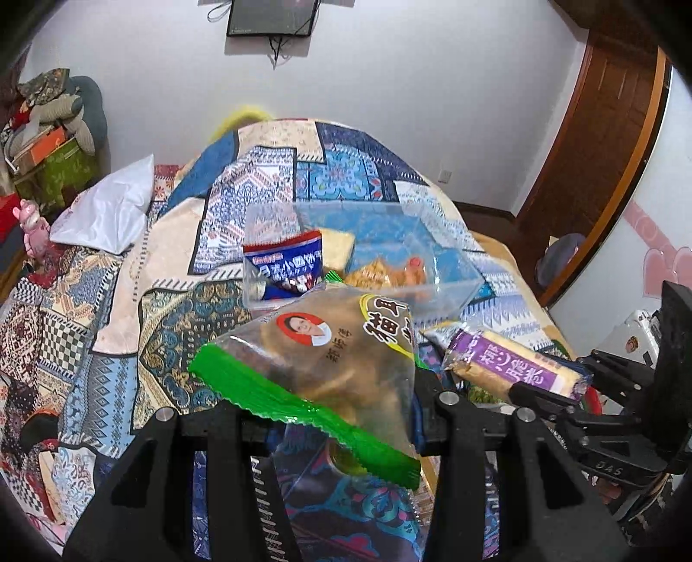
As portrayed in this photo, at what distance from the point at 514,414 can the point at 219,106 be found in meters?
1.515

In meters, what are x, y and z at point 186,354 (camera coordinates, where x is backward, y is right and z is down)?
(-0.236, -0.170, 0.080)

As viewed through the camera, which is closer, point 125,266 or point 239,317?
point 239,317

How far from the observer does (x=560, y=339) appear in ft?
1.141

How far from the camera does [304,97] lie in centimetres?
112.4

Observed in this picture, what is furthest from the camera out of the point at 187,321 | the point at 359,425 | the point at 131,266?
the point at 131,266

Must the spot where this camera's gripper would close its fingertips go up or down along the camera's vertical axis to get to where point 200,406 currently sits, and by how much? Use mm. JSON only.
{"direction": "down", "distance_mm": 86}

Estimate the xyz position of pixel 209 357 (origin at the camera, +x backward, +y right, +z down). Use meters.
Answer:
(-0.065, -0.039, 0.022)

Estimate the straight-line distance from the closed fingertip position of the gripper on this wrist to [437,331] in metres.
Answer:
0.214

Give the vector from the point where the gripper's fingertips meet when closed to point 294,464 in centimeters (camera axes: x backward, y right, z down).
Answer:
(-5.1, -4.3, 12.1)

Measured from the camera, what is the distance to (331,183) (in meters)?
0.534

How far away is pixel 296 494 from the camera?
162 millimetres

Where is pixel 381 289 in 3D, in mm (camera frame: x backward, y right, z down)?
(-245, 32, 10)

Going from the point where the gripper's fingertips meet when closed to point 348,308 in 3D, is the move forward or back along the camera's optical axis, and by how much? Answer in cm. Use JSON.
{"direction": "back", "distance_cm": 3.8}

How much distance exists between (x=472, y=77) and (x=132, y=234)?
1.816 meters

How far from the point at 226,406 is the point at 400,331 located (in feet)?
0.214

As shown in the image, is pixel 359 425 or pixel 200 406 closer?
pixel 359 425

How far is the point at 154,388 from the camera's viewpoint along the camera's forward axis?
0.207 meters

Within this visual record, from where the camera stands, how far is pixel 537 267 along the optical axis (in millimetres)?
1470

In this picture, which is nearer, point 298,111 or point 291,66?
point 291,66

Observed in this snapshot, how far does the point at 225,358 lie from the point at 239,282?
266 millimetres

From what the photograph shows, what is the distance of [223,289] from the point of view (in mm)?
299

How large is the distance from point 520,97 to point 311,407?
2081 millimetres

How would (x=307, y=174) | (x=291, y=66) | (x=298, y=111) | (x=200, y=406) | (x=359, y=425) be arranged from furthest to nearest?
(x=298, y=111)
(x=291, y=66)
(x=307, y=174)
(x=200, y=406)
(x=359, y=425)

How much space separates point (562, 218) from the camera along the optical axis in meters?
1.475

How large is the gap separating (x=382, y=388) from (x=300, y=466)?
170mm

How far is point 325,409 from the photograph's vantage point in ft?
0.217
